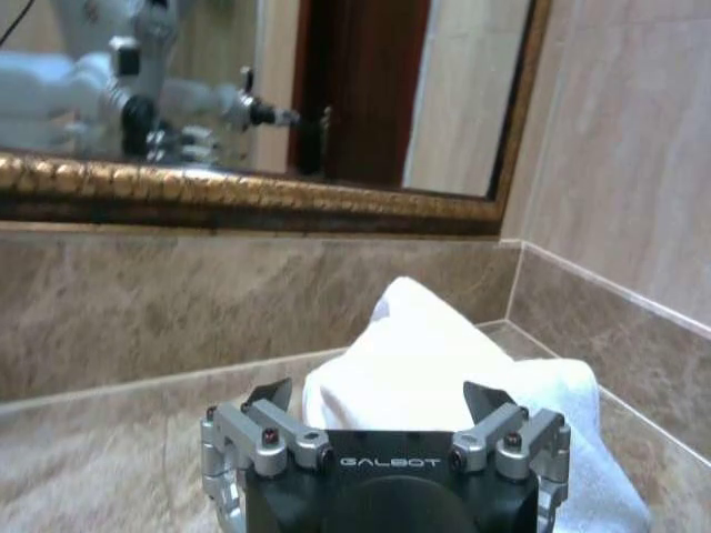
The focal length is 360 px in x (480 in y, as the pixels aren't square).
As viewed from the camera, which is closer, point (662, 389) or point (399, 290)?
point (399, 290)

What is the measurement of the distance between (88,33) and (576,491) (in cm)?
95.4

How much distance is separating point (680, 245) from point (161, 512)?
615 mm

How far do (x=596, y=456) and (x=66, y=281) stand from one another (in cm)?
44.1

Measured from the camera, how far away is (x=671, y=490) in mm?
392

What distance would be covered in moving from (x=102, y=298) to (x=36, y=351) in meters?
0.06

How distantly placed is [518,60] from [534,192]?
0.598 feet

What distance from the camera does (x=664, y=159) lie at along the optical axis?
0.48m

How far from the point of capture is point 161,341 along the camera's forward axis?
1.141 ft

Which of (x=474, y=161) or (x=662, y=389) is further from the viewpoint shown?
(x=474, y=161)

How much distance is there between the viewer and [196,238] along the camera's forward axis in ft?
1.13

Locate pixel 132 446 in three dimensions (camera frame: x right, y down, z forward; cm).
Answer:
(-18.5, 10.6, 28.7)

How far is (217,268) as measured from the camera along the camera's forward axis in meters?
0.36

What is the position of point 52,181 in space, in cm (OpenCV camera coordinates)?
(-23.9, -5.1, 27.6)

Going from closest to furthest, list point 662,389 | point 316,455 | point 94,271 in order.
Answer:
1. point 316,455
2. point 94,271
3. point 662,389

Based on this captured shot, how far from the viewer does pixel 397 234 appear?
0.48 meters

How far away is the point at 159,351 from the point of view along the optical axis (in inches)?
13.72

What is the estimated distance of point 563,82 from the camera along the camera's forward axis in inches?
23.03

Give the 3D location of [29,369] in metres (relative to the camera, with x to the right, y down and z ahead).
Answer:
(-0.275, 0.061, 0.296)

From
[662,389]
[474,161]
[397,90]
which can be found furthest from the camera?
[397,90]

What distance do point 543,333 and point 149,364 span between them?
22.26 inches

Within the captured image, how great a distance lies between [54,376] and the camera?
1.004ft

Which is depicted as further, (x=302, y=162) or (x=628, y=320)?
(x=302, y=162)
